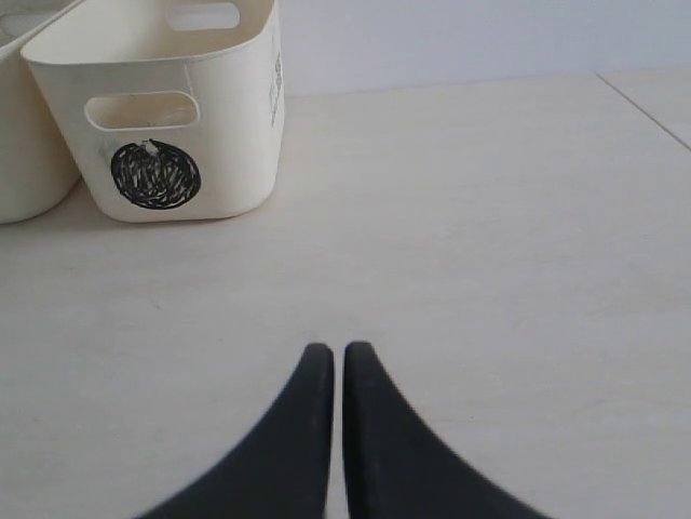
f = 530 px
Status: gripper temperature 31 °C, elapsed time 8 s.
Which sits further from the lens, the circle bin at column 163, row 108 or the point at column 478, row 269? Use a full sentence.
Of the point at column 478, row 269 and the circle bin at column 163, row 108, the one farther from the camera is the circle bin at column 163, row 108.

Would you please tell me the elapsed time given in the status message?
8 s

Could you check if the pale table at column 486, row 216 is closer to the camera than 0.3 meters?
no

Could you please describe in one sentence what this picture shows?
Two cream-coloured bins, one with a black scribbled circle on its front, stand at the upper left of a pale, mostly bare surface, with dark gripper fingers in the foreground.

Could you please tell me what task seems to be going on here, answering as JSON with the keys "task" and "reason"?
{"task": "unclear, possibly sorting items into bins", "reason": "bins are in view, but no item to be moved can be seen"}

